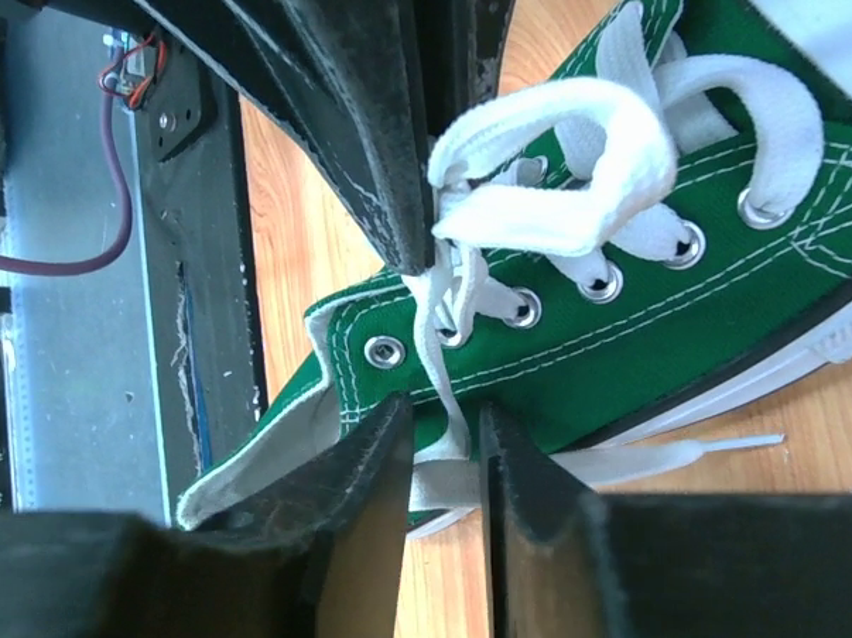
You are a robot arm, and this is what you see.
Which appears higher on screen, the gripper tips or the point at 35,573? In the frame, the gripper tips appear higher than the point at 35,573.
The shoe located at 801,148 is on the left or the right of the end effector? Right, I think.
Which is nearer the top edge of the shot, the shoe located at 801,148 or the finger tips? The shoe located at 801,148 is nearer the top of the shot than the finger tips.
